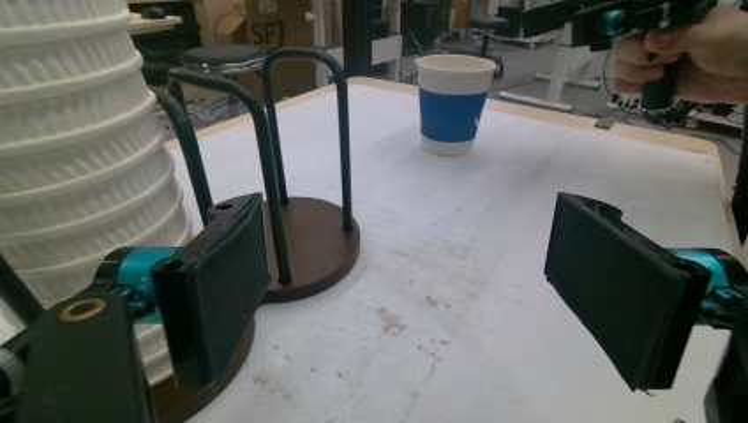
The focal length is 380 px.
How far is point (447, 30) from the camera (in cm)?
423.6
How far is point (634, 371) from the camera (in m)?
0.074
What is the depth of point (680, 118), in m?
2.397
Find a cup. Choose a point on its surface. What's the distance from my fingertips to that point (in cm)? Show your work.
Where the fingertips would meet: at (406, 236), depth ≈ 11.4 cm
Cup: at (456, 76), depth ≈ 35.9 cm
Ahead = object depth − fingertip depth = 35.9 − 11.4 = 24.5 cm
Right of the fingertips ≈ 6.7 cm
Down from the fingertips ≈ -13.4 cm
Straight-line distance = √(ahead² + right² + down²) = √(24.5² + 6.7² + (-13.4)²) = 28.7 cm
